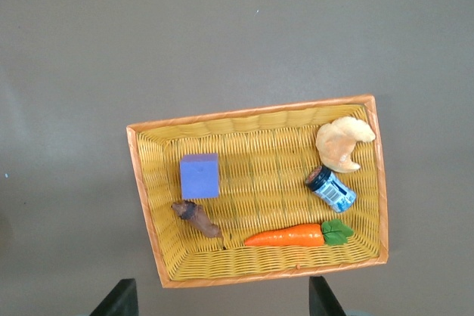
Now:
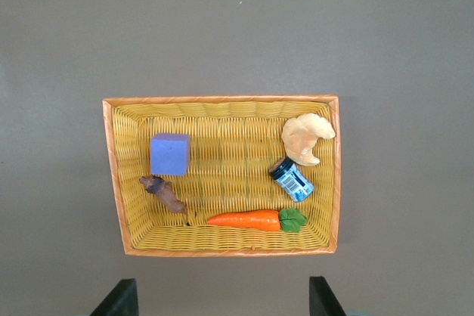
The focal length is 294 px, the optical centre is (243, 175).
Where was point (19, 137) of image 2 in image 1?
[40, 174]
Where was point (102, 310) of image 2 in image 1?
on the gripper
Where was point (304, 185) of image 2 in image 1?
[346, 194]
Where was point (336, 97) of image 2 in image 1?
[372, 97]
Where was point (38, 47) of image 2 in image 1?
[54, 80]
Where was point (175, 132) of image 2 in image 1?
[201, 152]
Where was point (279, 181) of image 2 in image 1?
[318, 192]
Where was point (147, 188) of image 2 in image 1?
[180, 215]
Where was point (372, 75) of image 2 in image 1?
[403, 69]
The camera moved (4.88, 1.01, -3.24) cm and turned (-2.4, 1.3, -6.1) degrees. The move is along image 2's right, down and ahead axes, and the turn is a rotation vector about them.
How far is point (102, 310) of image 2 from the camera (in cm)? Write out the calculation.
Match in image 1: it moves with the camera, so can't triangulate
Estimated depth ≈ 11.7 cm
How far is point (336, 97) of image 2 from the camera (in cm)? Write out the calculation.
Match in image 1: (372, 97)
Lens distortion: small
With the camera's turn undone = (372, 97) rotated by (2.4, -1.3, 6.1) degrees = (374, 98)
Shift in x = 374 − 336 = 38 px
Pixels from centre = 374 − 243 = 131 px
Depth = (focal length × move right − pixels from centre × move ahead) ÷ shift = (294 × 4.88 − 131 × (-3.24)) ÷ 38 = (1434.72 − (-424.44)) ÷ 38 = 1859.16 ÷ 38 = 48.9 cm
